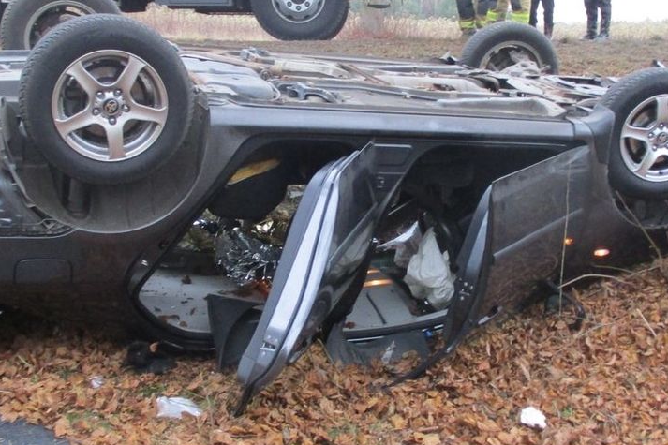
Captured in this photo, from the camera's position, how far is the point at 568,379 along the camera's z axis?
364cm

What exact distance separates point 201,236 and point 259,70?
116 centimetres

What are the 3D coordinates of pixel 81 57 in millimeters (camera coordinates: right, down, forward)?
(-854, -558, 3102)

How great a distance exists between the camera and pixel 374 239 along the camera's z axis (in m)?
3.63

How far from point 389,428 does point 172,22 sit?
13663 millimetres

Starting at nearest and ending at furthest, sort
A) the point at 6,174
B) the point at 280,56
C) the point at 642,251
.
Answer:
the point at 6,174 < the point at 642,251 < the point at 280,56

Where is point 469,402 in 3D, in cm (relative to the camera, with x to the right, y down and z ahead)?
(51, 68, 355)

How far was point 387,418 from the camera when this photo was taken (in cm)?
346

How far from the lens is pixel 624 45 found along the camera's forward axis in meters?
10.6

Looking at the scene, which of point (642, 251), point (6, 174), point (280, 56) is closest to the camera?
point (6, 174)

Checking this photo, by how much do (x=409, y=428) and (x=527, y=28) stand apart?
2.89m

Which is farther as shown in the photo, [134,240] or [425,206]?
[425,206]

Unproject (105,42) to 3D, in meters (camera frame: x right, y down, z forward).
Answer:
(-0.78, -0.61, 3.12)

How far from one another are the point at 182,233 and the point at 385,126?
0.85 m

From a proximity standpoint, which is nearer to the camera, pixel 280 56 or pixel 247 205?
pixel 247 205

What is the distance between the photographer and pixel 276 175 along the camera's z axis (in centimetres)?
376

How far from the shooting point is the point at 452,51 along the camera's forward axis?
1049 centimetres

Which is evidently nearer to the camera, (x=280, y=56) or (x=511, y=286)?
(x=511, y=286)

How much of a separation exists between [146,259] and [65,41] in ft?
2.79

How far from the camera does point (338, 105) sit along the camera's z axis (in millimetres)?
3510

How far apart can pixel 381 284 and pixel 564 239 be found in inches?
46.1

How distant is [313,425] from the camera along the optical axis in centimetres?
336

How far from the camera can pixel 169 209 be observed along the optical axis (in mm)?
3374
